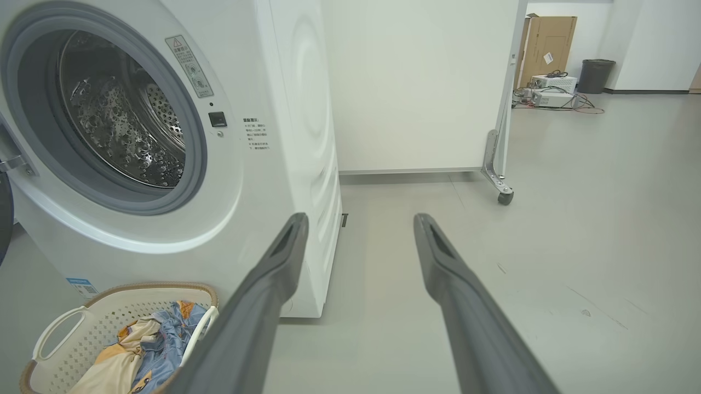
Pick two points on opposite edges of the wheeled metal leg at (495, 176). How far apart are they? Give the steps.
True span ≈ 25.3 cm
Endpoints: (486, 140), (503, 205)
Apparent span = √((503 − 486)² + (205 − 140)²) = 67 px
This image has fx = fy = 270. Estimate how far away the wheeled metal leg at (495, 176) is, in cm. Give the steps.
Distance = focal length × true span ÷ apparent span = 270 × 25.3 ÷ 67 = 102.0 cm
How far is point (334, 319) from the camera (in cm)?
62.5
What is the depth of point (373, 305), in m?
0.65
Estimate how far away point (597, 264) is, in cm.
69.5
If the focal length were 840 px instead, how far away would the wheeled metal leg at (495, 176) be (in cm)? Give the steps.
Distance = focal length × true span ÷ apparent span = 840 × 25.3 ÷ 67 = 317.2 cm
